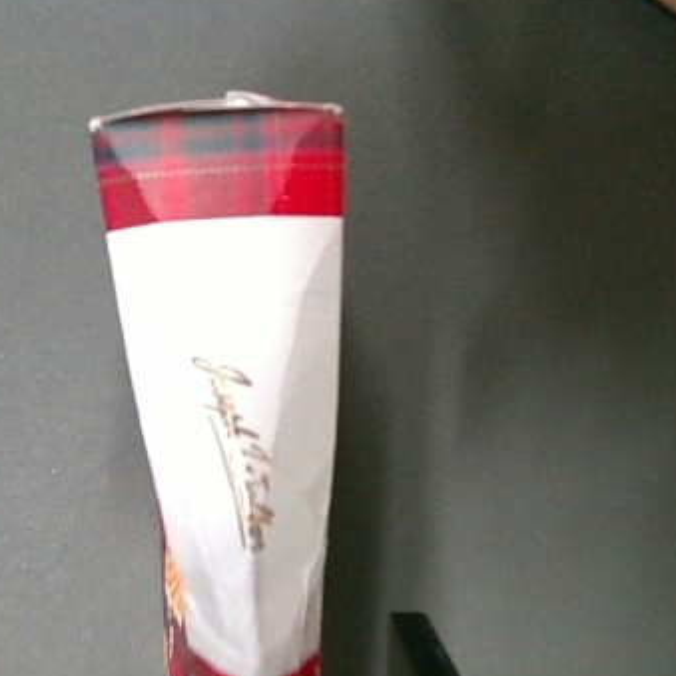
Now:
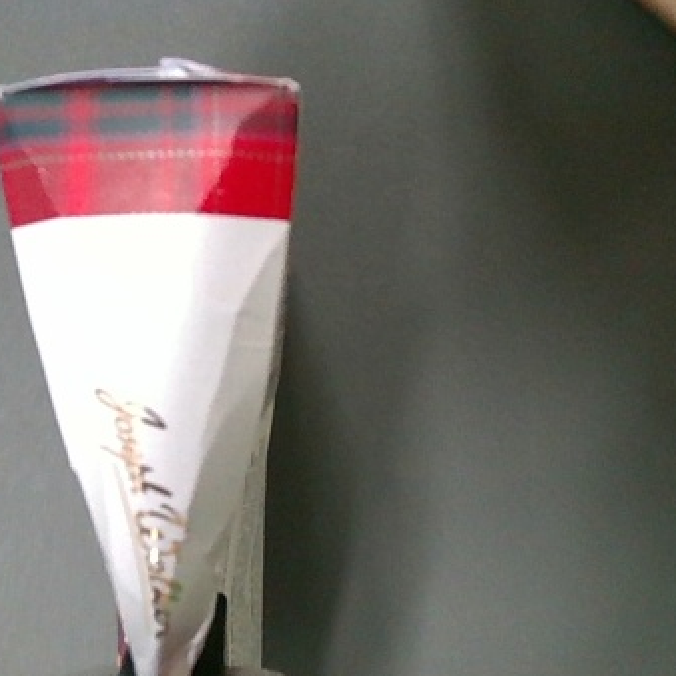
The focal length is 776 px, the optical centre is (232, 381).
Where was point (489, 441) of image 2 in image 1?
[471, 460]
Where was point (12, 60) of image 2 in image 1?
out of view
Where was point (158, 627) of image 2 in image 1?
moved
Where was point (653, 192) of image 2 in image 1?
[642, 185]
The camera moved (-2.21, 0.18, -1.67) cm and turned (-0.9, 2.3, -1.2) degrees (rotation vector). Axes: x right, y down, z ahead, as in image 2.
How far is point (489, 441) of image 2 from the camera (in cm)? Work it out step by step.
Match in image 1: (471, 460)
Lens distortion: small
Corrected for the turn = (471, 460) rotated by (0.9, -2.3, 1.2) degrees = (435, 451)
Disparity in x = 435 − 489 = -54 px
Pixels from centre = 435 − 232 = 203 px
Depth = (focal length × move right − pixels from centre × move ahead) ÷ disparity = (776 × (-2.21) − 203 × (-1.67)) ÷ (-54) = (-1714.96 − (-339.01)) ÷ (-54) = -1375.95 ÷ (-54) = 25.5 cm
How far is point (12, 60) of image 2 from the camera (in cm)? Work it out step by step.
Match in image 1: out of view, so can't triangulate
Estimated depth ≈ 23.4 cm
